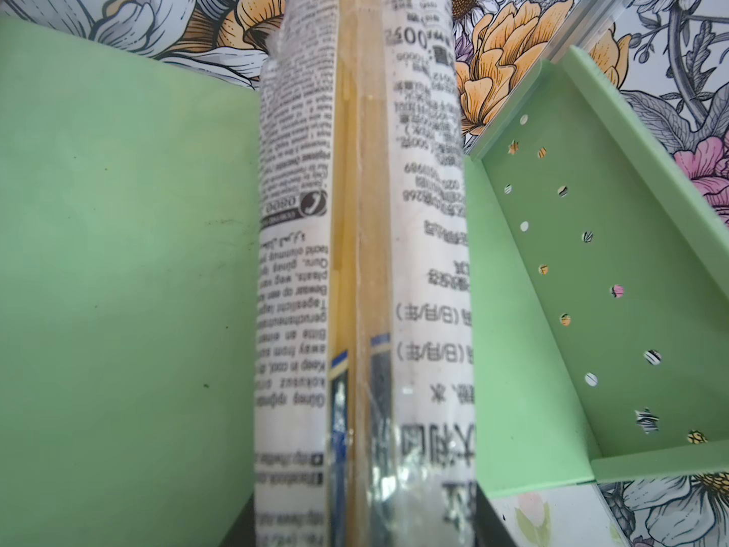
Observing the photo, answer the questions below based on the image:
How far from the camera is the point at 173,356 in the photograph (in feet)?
0.37

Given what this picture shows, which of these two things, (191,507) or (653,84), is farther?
(653,84)

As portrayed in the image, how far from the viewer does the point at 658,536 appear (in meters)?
0.49

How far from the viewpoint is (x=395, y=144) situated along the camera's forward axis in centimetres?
7.7

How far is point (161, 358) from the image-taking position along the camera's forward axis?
11.0 cm

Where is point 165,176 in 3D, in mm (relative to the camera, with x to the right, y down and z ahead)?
(-83, -38, 144)

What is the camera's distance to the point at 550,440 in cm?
15.4

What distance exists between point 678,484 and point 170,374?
0.65 metres

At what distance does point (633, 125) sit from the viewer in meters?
0.15

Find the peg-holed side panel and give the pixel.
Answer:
(631, 318)

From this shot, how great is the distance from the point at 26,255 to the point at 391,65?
12.5 centimetres

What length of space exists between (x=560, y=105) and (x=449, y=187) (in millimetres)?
165

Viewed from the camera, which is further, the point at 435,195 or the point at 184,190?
the point at 184,190

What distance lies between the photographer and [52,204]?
121 mm

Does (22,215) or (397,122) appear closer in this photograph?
(397,122)

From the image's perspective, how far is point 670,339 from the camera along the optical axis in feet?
0.45

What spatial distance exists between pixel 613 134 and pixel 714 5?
0.42m

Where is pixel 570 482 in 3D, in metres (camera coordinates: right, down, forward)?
(0.089, 0.084, 0.148)
